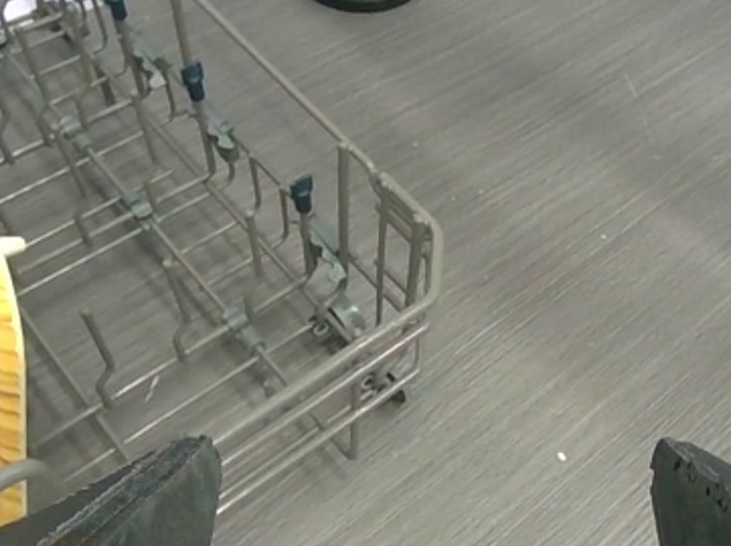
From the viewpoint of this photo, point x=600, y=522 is 41.6 cm away.
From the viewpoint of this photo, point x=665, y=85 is 63.8 cm away.
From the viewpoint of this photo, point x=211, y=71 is 63.3 cm away.
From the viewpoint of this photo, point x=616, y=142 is 59.8 cm away.
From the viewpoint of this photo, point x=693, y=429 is 45.1 cm away.
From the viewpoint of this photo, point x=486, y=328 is 49.4 cm away.
